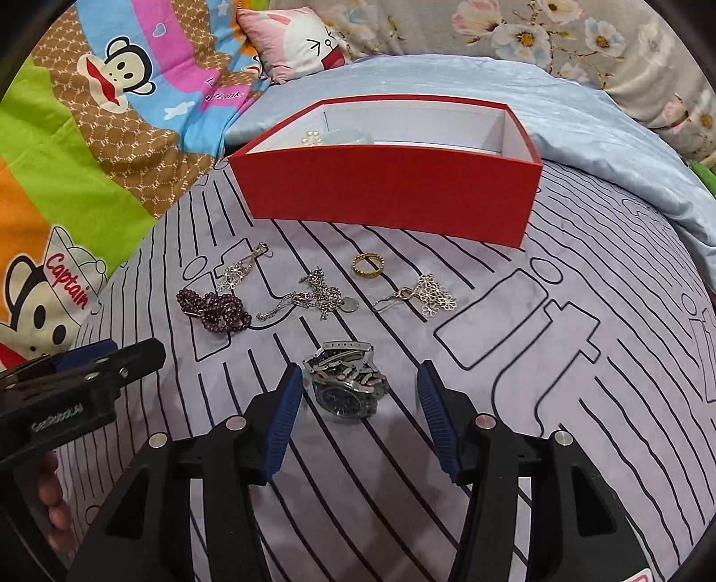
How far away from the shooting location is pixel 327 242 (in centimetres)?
19.7

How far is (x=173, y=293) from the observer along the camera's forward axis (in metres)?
0.191

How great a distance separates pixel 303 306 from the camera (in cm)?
16.6

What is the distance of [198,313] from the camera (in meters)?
0.169

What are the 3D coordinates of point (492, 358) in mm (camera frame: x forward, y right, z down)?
(130, 69, 30)

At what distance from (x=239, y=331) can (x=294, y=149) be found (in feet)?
0.415

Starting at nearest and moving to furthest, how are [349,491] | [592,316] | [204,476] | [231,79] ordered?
[204,476], [349,491], [592,316], [231,79]

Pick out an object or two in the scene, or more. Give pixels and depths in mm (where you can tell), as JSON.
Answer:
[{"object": "floral cover", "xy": [560, 32]}, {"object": "dark red bead bracelet", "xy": [215, 310]}, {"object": "silver watch", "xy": [346, 379], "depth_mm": 123}, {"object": "red box", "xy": [389, 197], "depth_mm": 176}, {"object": "gold ring", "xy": [367, 266]}, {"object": "pale blue quilt", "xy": [446, 75], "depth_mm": 489}]

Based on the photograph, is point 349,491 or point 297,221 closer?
point 349,491

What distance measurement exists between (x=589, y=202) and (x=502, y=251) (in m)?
0.153

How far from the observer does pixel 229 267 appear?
19.8 centimetres

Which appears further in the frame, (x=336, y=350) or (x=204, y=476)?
(x=336, y=350)

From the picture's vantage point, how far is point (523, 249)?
0.168m

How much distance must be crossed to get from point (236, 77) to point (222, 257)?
2.123ft

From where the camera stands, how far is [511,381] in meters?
0.121

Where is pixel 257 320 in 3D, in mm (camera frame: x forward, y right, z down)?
(165, -64, 12)

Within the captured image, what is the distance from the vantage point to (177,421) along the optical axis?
0.129 m

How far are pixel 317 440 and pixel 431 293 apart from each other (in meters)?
0.101
